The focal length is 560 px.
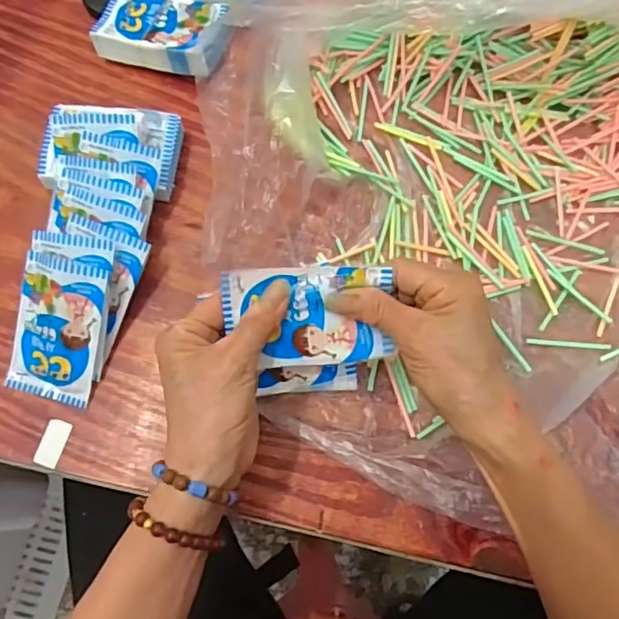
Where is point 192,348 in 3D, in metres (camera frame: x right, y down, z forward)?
(-0.068, 0.023, 0.330)

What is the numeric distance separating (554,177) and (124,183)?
1.144ft

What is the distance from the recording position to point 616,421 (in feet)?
1.313

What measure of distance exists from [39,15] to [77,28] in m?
0.041

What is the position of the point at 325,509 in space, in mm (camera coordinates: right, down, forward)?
(11, 141, 396)

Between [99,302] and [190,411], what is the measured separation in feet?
0.457

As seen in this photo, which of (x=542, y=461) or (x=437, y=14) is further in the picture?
(x=437, y=14)

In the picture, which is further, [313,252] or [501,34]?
[501,34]

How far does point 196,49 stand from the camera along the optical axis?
1.561ft

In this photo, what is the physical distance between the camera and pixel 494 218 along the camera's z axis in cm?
46.5

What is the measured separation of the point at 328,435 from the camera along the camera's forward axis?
1.334ft

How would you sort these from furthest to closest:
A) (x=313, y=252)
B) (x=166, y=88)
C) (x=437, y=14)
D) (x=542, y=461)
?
1. (x=166, y=88)
2. (x=313, y=252)
3. (x=437, y=14)
4. (x=542, y=461)

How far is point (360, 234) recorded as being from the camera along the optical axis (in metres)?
0.459

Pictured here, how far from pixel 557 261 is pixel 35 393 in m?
0.417

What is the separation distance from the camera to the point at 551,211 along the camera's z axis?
467 mm

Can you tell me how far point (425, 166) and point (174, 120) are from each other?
0.214 meters

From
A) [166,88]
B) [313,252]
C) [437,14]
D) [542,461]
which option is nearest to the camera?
[542,461]

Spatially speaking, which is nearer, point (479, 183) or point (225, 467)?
point (225, 467)

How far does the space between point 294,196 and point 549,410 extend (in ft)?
0.831

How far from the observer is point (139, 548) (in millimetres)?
301

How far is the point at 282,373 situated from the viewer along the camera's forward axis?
1.365 feet

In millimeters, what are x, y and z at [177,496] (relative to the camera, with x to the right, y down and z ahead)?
(-72, 102, 307)

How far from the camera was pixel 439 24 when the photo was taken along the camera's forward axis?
389 millimetres
